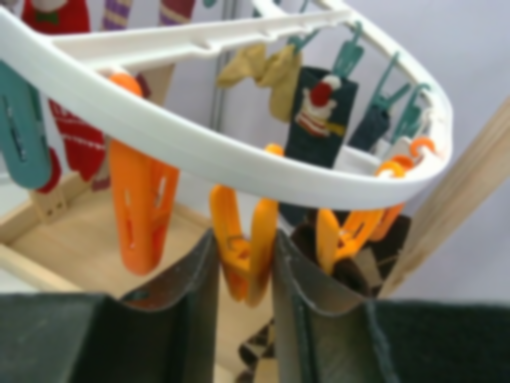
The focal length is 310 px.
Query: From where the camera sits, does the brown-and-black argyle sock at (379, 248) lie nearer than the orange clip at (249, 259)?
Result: No
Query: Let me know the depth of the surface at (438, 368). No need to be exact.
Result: It's 3 centimeters away.
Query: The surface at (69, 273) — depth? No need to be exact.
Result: 50 centimeters from the camera.
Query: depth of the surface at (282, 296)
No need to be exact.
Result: Depth: 9 centimeters.
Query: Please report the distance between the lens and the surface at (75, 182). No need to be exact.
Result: Close to 60 centimeters.
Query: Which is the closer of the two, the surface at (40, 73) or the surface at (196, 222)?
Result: The surface at (40, 73) is closer.
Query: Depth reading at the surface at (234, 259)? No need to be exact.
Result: Approximately 13 centimeters.
